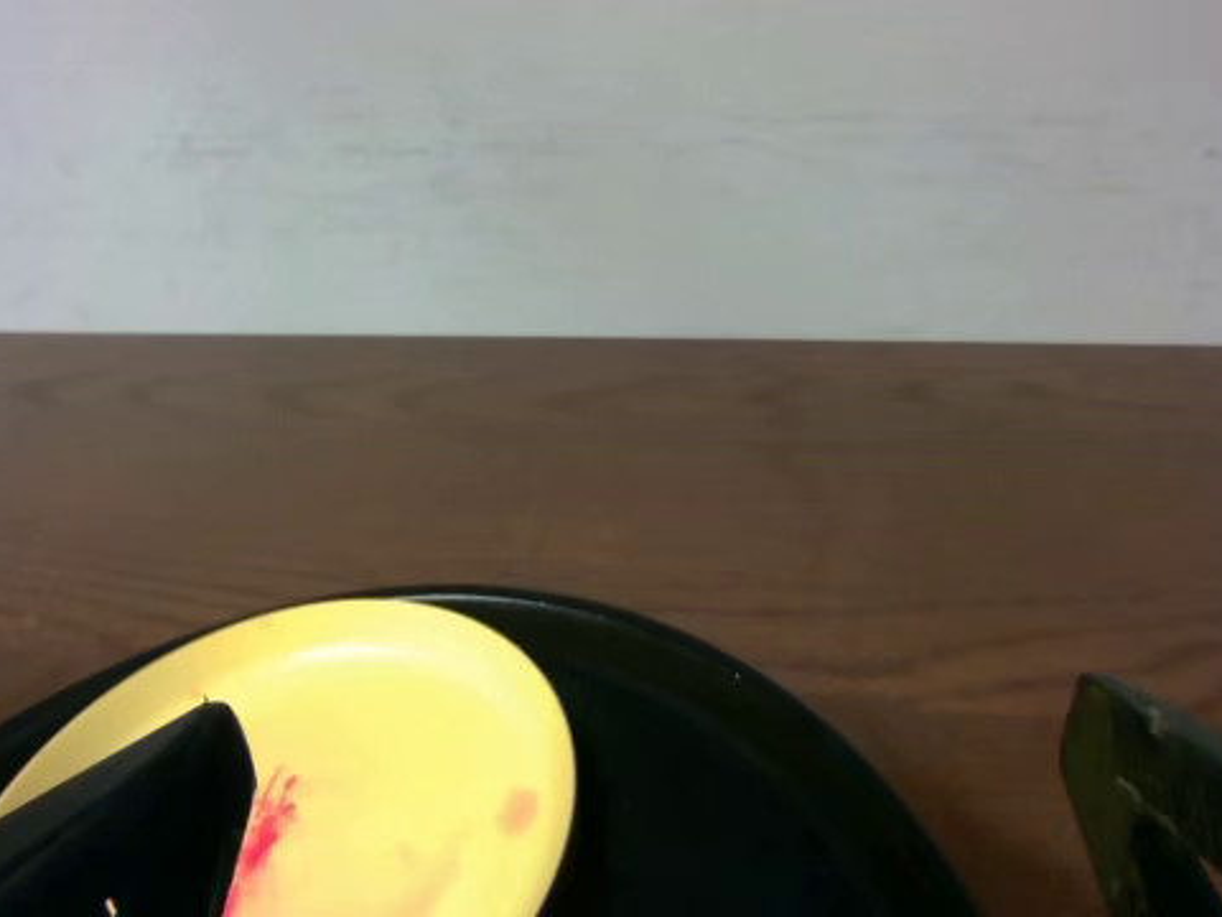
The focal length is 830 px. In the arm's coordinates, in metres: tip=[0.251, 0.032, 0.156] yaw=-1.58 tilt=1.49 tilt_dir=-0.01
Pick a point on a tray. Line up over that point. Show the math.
Tray: at (688, 765)
Spot straight below the gripper: below the image
Gap right in the image ≈ 0.013 m
Gap up in the image ≈ 0.133 m
Image right, in the arm's axes = (cos(yaw), sin(yaw)) = (cos(-1.58), sin(-1.58)) = (-0.009, -1.000)
Image up, in the arm's axes = (-sin(yaw), cos(yaw)) = (1.000, -0.009)
Move = gap right × image right + gap up × image up = 0.013 × (-0.009, -1.000) + 0.133 × (1.000, -0.009) = (0.133, -0.014) m
New position = tip + move = (0.251, 0.032) + (0.133, -0.014) = (0.384, 0.018) m
Length of the move = √(0.133² + (-0.014)²) = 0.134 m
Lined up before moving (within 0.02 m)? 0.134 ≥ 0.02, so no
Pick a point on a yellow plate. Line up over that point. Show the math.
Yellow plate: at (372, 739)
Spot straight below the gripper: below the image
Gap right in the image ≈ -0.101 m
Gap up in the image ≈ 0.144 m
Image right, in the arm's axes = (cos(yaw), sin(yaw)) = (cos(-1.58), sin(-1.58)) = (-0.009, -1.000)
Image up, in the arm's axes = (-sin(yaw), cos(yaw)) = (1.000, -0.009)
Move = gap right × image right + gap up × image up = -0.101 × (-0.009, -1.000) + 0.144 × (1.000, -0.009) = (0.145, 0.100) m
New position = tip + move = (0.251, 0.032) + (0.145, 0.100) = (0.396, 0.132) m
Length of the move = √(0.145² + 0.100²) = 0.176 m
Lined up before moving (within 0.02 m)? 0.176 ≥ 0.02, so no
